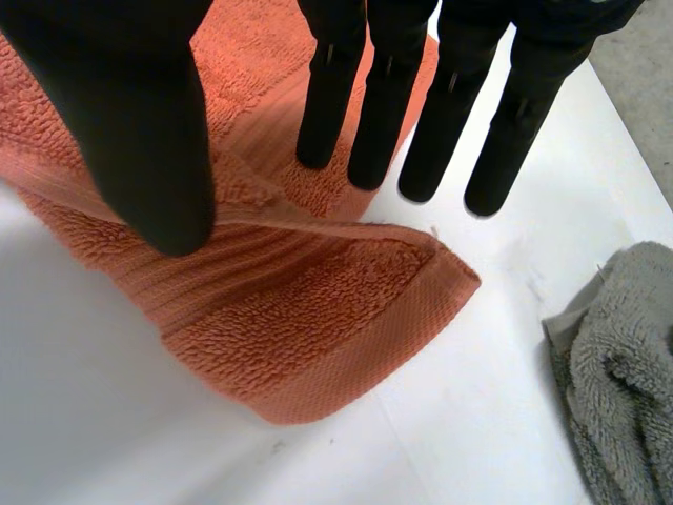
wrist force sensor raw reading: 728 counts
Quick one: depth of the spot at [624, 112]? Measure in centimetres. Answer: 56.5
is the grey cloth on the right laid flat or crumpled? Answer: It's crumpled up, not laid flat.
How much distance separates the camera from the spot at [553, 182]? Measure in centimetres. Answer: 36.9
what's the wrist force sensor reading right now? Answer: The wrist force sensor reads 728 counts.
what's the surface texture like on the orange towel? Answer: It has looped terry pile with a ribbed band and a flat woven strip along the edge.
What's nearer the camera in this picture, the spot at [423, 420] or the spot at [509, 317]? Answer: spot at [423, 420]
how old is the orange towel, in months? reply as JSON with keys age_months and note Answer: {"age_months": null, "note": "can't tell the towel's age from a photo"}
Range to the grey cloth seen at [620, 359]? Measure in centimetres. Answer: 22.1
